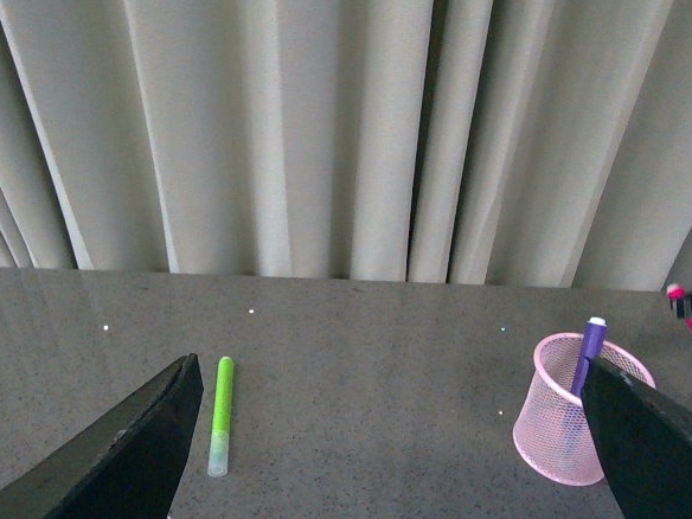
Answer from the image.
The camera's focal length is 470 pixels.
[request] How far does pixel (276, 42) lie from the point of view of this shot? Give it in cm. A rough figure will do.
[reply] I'd say 49 centimetres.
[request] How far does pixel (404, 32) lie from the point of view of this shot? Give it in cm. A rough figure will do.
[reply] I'd say 50 centimetres.
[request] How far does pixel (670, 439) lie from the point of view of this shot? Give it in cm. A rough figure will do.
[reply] I'd say 8 centimetres.
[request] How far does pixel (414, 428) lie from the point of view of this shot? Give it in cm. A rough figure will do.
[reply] I'd say 44 centimetres.
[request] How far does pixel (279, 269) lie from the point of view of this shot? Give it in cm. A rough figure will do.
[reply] I'd say 66 centimetres.
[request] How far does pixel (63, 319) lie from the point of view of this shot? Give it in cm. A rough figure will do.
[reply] I'd say 56 centimetres.
